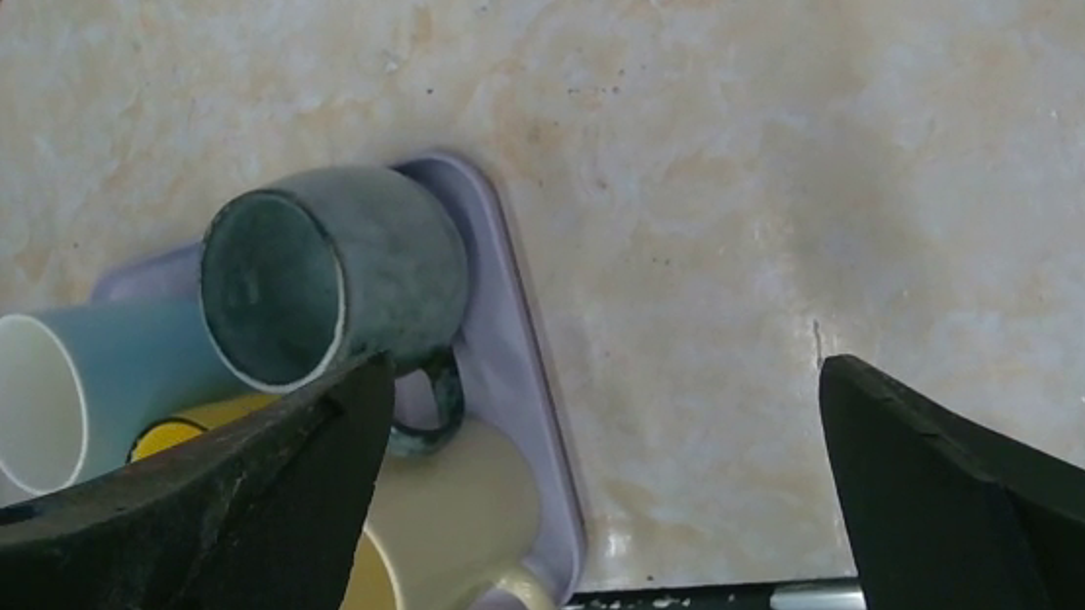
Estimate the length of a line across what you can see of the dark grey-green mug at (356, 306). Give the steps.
True size ~ 10.6 cm
Edge pixels: (200, 299), (464, 312)
Size in the image = sqrt((464 - 200)**2 + (312 - 299)**2) = 264 px
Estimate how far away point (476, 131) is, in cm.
35.6
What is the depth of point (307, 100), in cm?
39.6
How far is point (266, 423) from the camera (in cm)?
9.7
